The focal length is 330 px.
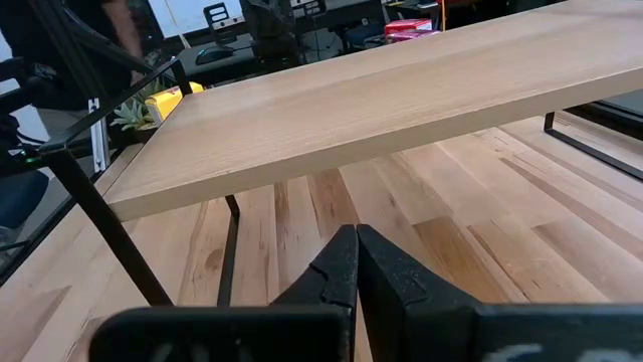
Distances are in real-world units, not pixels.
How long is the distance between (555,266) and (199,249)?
1.069ft

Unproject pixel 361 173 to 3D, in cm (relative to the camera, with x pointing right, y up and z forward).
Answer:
(4.4, 1.1, 41.5)

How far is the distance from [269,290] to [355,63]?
20.8 cm

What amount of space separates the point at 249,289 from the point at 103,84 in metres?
0.587

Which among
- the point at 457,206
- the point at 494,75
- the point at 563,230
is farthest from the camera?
the point at 457,206

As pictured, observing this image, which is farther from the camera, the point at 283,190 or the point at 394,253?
the point at 283,190

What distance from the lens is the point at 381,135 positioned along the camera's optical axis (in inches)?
6.19

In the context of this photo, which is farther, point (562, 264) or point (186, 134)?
point (562, 264)

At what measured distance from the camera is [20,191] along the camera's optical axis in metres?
0.581

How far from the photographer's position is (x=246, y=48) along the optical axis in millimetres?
1067

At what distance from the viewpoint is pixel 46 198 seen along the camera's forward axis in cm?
54.0

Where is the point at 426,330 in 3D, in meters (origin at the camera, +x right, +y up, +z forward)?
(0.015, -0.022, 0.049)

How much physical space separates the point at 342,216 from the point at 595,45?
242mm

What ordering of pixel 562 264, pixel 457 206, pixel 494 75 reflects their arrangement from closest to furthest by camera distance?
1. pixel 494 75
2. pixel 562 264
3. pixel 457 206

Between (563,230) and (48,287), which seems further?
(48,287)

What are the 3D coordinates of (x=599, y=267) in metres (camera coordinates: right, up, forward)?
(0.199, -0.063, 0.236)

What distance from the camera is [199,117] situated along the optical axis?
0.781 feet

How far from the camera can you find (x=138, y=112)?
1.898ft

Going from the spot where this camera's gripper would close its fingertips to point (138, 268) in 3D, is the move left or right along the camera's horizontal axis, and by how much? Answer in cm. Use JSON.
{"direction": "left", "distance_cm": 11.0}

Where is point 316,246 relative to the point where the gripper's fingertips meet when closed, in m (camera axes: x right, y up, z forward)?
(-0.020, -0.044, 0.206)

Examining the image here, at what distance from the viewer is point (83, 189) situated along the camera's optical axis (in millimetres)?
143

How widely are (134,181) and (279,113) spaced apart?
9.4cm

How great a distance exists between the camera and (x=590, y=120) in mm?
410

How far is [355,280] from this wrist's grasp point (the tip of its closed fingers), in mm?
41

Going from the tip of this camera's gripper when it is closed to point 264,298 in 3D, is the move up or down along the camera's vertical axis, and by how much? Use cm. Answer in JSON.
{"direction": "down", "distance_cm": 8.0}

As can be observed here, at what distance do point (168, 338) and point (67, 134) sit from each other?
155 mm

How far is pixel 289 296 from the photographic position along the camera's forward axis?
6.1cm
